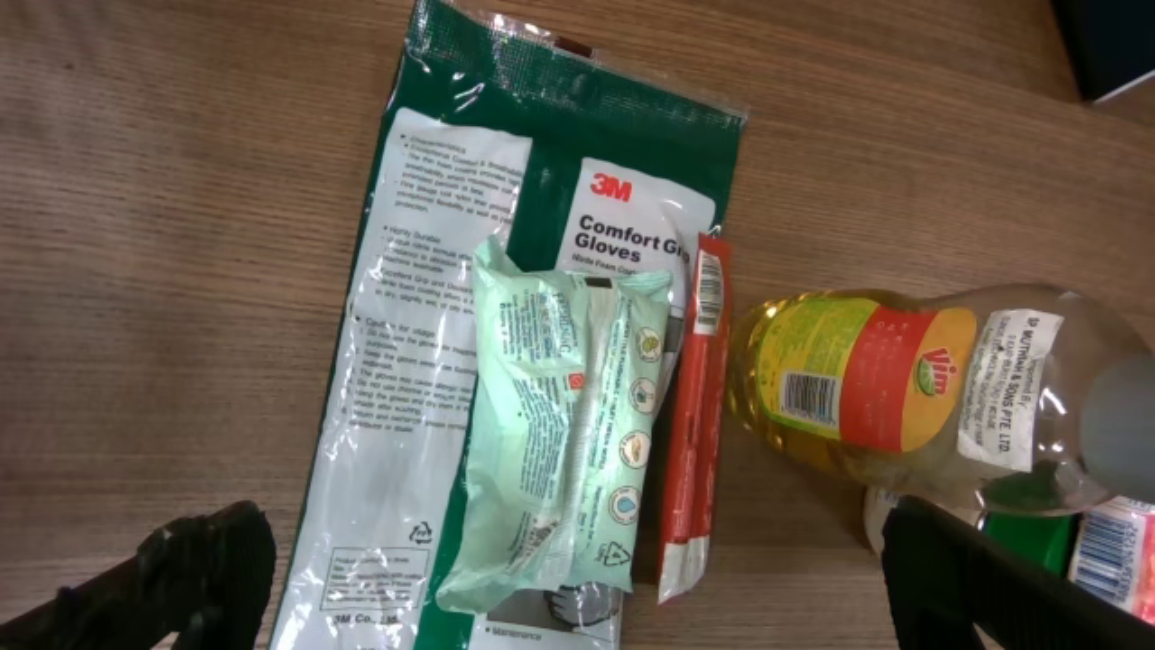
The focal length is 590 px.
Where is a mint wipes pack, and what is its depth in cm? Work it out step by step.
Pixel: (571, 325)
Endpoints: (538, 587), (573, 273)
Size in the image = √((573 − 538)² + (587 − 273)²) = 316 px
Physical size ≈ 10.6 cm
Depth = focal length × physical size ÷ size in the image = 590 × 10.6 ÷ 316 = 19.8 cm
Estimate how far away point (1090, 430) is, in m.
0.137
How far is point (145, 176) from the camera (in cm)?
20.4
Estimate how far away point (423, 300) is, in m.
0.210
